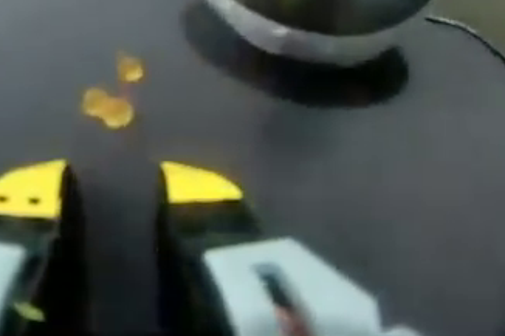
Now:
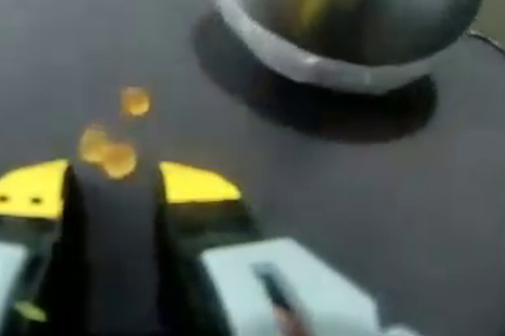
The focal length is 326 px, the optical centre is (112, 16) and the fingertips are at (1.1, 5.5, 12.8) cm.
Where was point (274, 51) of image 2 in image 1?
[251, 25]
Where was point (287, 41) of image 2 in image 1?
[263, 16]
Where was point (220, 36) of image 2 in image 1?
[205, 16]
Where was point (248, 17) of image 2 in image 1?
out of view
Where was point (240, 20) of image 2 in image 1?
[220, 0]
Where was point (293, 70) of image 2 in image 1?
[267, 41]
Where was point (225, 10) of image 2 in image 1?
out of view
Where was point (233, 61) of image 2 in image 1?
[216, 36]
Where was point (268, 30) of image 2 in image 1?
[246, 7]
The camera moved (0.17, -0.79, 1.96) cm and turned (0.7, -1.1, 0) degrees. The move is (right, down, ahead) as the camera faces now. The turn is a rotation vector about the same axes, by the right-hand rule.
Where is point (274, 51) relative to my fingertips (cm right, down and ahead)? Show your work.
In image 1: (251, 25)
Lens distortion: too large to triangulate
Depth by eye ≈ 14.8 cm
Right of the camera ≈ 8.1 cm
Down from the camera ≈ 1.8 cm
From the fingertips = (right, down, depth) − fingertips = (8.1, 1.8, 14.8) − (1.1, 5.5, 12.8) = (7.0, -3.7, 2.0) cm
Between the fingers? no
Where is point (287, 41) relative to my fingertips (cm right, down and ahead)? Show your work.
In image 1: (263, 16)
Lens distortion: too large to triangulate
Depth by eye ≈ 13.5 cm
Right of the camera ≈ 8.1 cm
Down from the camera ≈ 1.2 cm
From the fingertips = (right, down, depth) − fingertips = (8.1, 1.2, 13.5) − (1.1, 5.5, 12.8) = (7.0, -4.3, 0.7) cm
Between the fingers? no
